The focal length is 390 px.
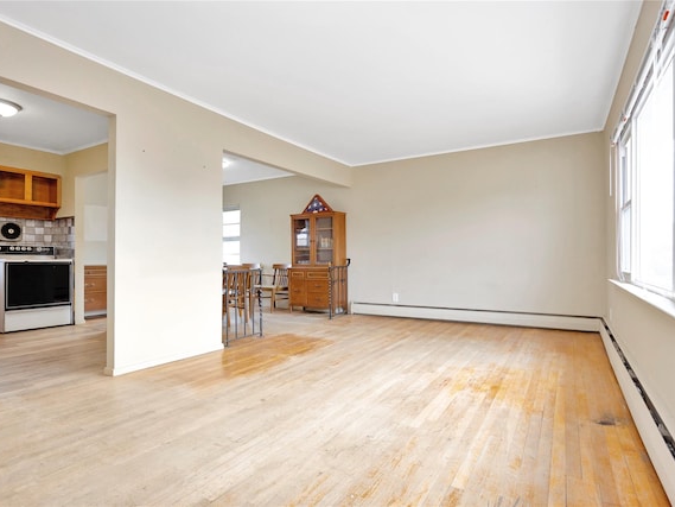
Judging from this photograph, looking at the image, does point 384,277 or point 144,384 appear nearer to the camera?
point 144,384

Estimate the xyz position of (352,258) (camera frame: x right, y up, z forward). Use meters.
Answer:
(0.26, -0.08, 6.47)

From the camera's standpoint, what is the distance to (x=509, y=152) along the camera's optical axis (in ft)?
16.9

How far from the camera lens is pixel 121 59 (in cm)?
301

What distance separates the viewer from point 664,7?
1756 mm

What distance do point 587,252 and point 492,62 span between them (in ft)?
9.46

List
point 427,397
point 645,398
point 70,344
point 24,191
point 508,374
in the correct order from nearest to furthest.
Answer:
1. point 645,398
2. point 427,397
3. point 508,374
4. point 70,344
5. point 24,191

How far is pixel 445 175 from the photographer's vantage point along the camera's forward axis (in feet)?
18.4

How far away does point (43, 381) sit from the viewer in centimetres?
294

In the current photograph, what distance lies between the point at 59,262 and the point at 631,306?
634 cm

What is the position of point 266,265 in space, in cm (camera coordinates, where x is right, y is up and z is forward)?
(-139, -23, 761)

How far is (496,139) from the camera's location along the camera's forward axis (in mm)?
5030

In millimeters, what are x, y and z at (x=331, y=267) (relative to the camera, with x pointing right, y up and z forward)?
(-90, -228, 6206)

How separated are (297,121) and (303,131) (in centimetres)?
33

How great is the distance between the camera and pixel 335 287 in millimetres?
6420

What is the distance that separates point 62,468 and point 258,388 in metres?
1.21

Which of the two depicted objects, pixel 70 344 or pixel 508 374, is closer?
pixel 508 374

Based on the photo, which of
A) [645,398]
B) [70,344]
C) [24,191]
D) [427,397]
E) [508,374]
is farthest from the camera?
[24,191]

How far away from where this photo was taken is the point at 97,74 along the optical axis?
2998 mm

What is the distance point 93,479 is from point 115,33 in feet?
8.87

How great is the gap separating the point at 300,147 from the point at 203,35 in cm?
262

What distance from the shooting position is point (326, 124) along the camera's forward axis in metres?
4.45

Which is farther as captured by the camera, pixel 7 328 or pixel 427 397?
pixel 7 328
